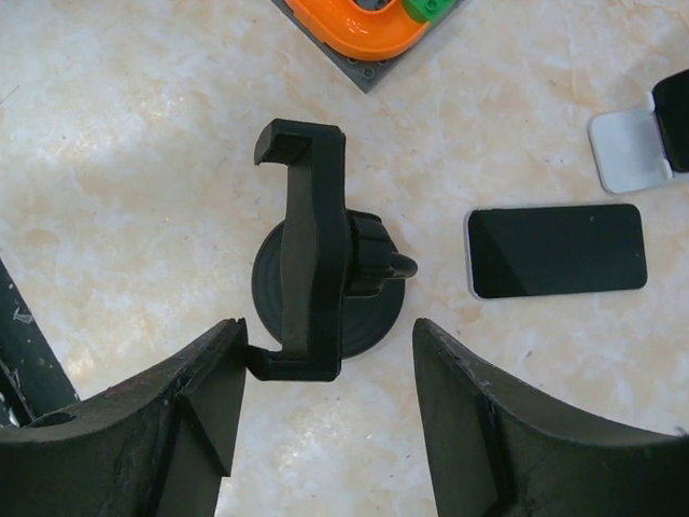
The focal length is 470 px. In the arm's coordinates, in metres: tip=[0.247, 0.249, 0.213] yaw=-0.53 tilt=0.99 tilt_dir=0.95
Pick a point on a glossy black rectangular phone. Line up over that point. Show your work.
Glossy black rectangular phone: pixel (559, 250)
Going straight down, the gripper lands at: (327, 325)
Gap right in the picture ≈ 0.205 m
Gap up in the picture ≈ 0.053 m
Picture right, in the arm's axes = (cos(yaw), sin(yaw)) = (cos(-0.53), sin(-0.53)) = (0.863, -0.506)
Picture up, in the arm's axes = (-sin(yaw), cos(yaw)) = (0.506, 0.863)
Move = gap right × picture right + gap up × picture up = 0.205 × (0.863, -0.506) + 0.053 × (0.506, 0.863) = (0.204, -0.058) m
Target = tip + move = (0.247, 0.249) + (0.204, -0.058) = (0.451, 0.191) m
Length of the move = √(0.204² + (-0.058)²) = 0.212 m
Lined up already (within 0.02 m)? 0.212 ≥ 0.02, so no
